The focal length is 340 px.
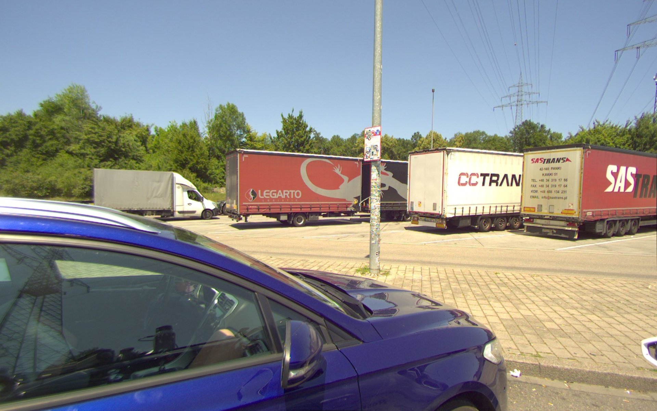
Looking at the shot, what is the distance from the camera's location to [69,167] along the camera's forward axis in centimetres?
2885

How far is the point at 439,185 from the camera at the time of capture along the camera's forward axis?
15690 millimetres

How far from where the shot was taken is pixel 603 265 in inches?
331

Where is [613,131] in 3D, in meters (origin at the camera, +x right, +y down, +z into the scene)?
(31.10, -8.15, 37.15)

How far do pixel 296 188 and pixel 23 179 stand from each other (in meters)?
24.4

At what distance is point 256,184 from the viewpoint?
58.3ft

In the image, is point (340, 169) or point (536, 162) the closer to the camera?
point (536, 162)

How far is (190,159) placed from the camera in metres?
36.5

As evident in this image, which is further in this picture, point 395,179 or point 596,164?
point 395,179

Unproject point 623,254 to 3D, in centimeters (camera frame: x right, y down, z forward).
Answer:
(913, 140, 1049)

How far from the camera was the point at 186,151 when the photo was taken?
36.8 m

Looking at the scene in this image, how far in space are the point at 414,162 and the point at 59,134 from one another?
46297 mm

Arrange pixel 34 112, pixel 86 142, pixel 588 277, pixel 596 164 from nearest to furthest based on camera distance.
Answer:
pixel 588 277 < pixel 596 164 < pixel 86 142 < pixel 34 112

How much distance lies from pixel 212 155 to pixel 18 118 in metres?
21.3

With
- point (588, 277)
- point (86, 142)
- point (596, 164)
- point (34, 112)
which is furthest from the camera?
point (34, 112)

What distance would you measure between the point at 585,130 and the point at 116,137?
5336cm

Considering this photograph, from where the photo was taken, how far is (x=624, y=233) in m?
16.5

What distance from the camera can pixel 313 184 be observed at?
19523 mm

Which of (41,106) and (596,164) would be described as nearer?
(596,164)

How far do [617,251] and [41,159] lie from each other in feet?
163

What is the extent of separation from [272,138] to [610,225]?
3754 cm

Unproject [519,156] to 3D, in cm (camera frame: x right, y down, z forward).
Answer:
(908, -238, 1620)

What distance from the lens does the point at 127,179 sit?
823 inches
